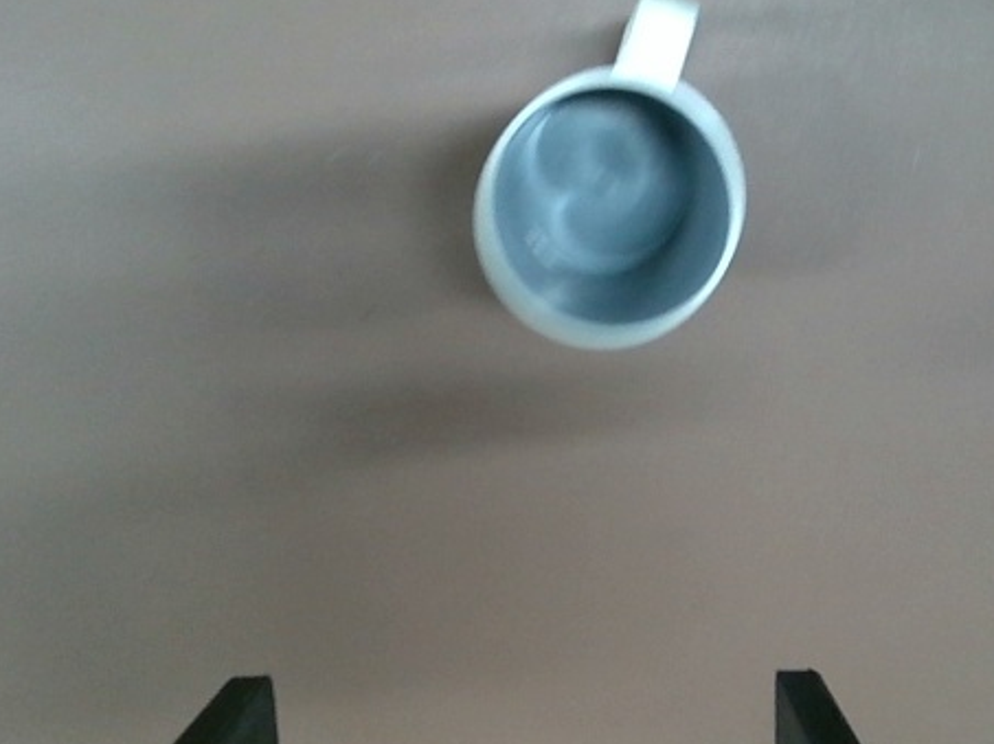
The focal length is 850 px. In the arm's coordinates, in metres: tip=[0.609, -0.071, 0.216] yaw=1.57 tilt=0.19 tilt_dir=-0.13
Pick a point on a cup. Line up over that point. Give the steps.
Cup: at (611, 187)
Where the gripper would land: (566, 360)
Offset right in the image: about 0.019 m
Offset up in the image: about 0.076 m
Image right, in the arm's axes = (cos(yaw), sin(yaw)) = (cos(1.57), sin(1.57)) = (0.001, 1.000)
Image up, in the arm's axes = (-sin(yaw), cos(yaw)) = (-1.000, 0.001)
Move = offset right * image right + offset up * image up = 0.019 * (0.001, 1.000) + 0.076 * (-1.000, 0.001) = (-0.076, 0.019) m
New position = tip + move = (0.609, -0.071) + (-0.076, 0.019) = (0.533, -0.052) m
Length of the move = sqrt((-0.076)^2 + 0.019^2) = 0.078 m
Lined up before moving (within 0.02 m)? 0.078 >= 0.02, so no
